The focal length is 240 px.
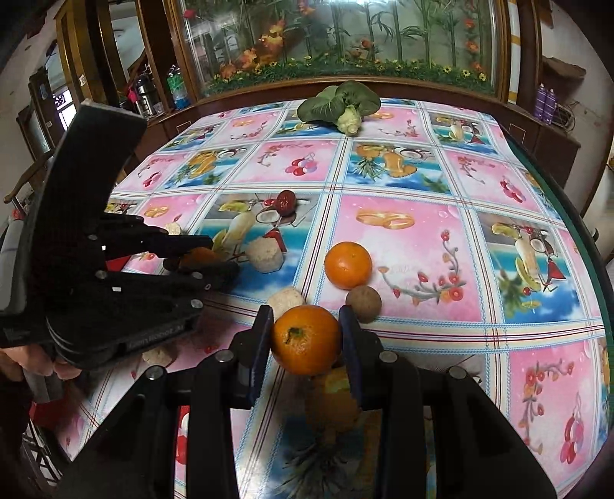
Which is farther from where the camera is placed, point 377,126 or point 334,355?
point 377,126

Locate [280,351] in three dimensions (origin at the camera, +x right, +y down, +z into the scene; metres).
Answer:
(-0.011, 0.044, 0.100)

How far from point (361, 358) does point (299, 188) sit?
0.691 ft

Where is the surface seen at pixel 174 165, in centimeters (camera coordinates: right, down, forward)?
(-25.1, -17.0, 38.3)

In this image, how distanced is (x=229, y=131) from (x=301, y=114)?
17.5cm

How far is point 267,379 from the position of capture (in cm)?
13.1

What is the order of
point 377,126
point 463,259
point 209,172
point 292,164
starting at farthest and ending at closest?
point 377,126 → point 209,172 → point 292,164 → point 463,259

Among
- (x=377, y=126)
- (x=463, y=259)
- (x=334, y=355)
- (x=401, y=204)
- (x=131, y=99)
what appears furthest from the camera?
(x=131, y=99)

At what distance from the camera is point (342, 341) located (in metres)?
0.11

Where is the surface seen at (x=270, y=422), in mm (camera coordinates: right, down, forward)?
(-20, 99, 112)

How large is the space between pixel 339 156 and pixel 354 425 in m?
0.30

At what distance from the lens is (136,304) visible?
90mm

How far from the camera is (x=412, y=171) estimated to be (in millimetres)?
258

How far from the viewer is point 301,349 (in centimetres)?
9.6

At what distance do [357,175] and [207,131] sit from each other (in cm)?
42.4

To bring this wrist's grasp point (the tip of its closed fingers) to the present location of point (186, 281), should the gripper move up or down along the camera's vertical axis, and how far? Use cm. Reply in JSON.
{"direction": "up", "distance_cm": 2.0}

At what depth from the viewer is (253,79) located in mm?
1043

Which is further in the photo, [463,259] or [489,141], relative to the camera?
[489,141]

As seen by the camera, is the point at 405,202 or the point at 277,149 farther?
the point at 277,149

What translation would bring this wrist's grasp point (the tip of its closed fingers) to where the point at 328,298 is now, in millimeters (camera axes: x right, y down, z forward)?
(16, -5, 35)

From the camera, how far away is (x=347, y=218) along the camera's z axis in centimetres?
21.4

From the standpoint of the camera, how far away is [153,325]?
88 mm

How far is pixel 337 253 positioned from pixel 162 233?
13.3 cm

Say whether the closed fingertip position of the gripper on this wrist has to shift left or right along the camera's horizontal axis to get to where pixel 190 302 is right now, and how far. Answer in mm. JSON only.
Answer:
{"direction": "left", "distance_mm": 63}

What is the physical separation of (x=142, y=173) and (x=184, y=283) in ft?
1.35

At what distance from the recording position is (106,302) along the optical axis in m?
0.08

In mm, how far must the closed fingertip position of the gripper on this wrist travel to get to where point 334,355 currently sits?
32
